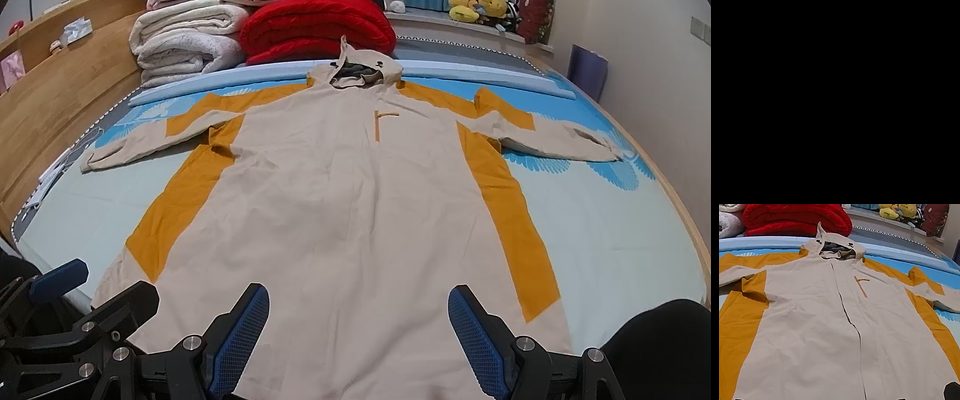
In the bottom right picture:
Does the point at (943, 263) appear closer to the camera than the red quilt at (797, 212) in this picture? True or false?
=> false
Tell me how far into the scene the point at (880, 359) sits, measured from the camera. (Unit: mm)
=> 335 mm
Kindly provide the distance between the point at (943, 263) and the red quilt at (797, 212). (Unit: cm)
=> 93.8 cm
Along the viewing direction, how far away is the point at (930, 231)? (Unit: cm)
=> 145.7 cm
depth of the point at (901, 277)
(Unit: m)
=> 0.737 m
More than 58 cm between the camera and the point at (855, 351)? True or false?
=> false
